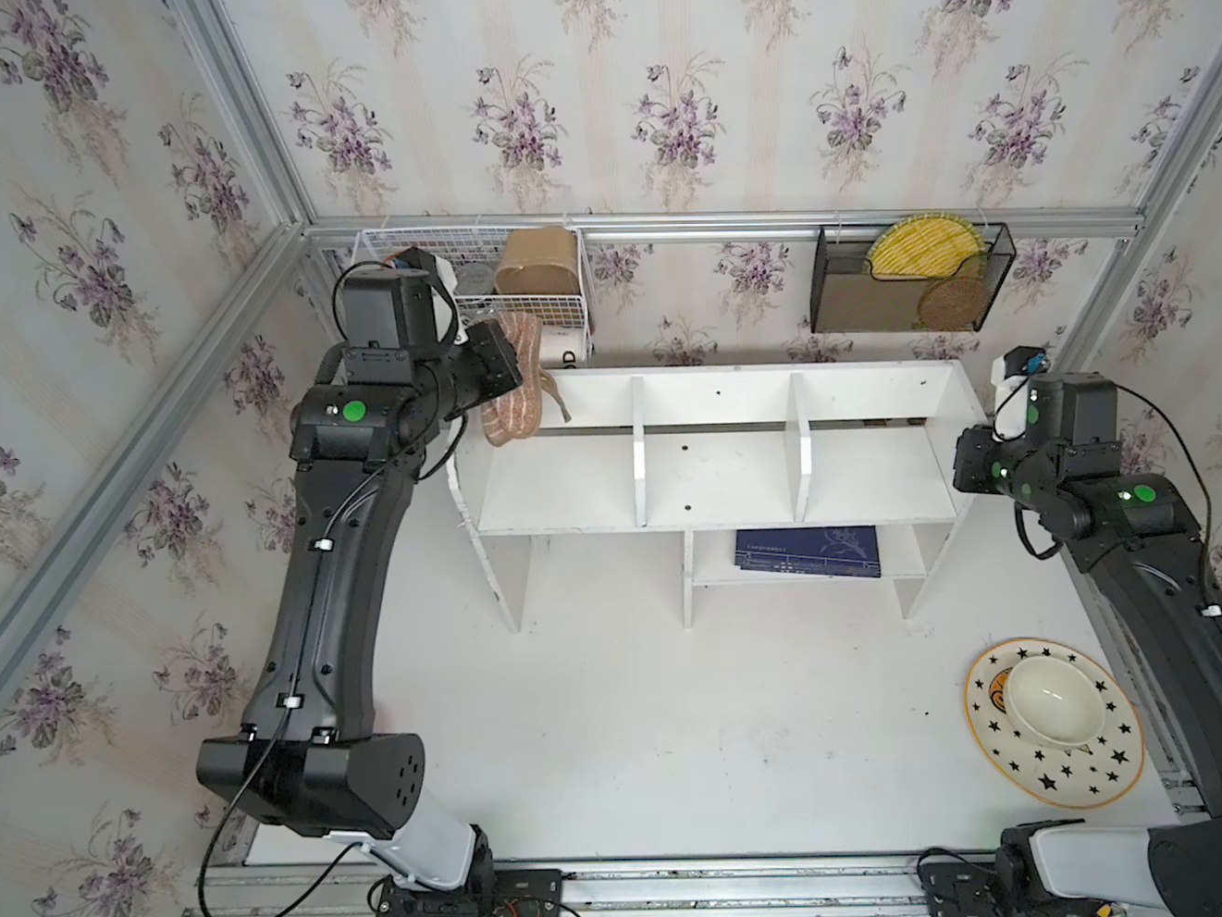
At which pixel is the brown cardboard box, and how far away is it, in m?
(538, 260), 0.890 m
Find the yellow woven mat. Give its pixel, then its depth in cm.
(931, 245), 96.4 cm
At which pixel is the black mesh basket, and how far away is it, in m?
(846, 297), 0.972 m
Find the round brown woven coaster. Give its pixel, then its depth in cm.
(957, 306), 99.4 cm
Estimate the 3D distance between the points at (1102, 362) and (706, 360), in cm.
65.6
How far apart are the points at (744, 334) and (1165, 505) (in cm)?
73.9
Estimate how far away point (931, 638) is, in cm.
96.4
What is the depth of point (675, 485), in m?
0.830
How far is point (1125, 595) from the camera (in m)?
0.551
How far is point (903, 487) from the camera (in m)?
0.852
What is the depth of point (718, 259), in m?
1.047
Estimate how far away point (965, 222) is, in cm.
93.2
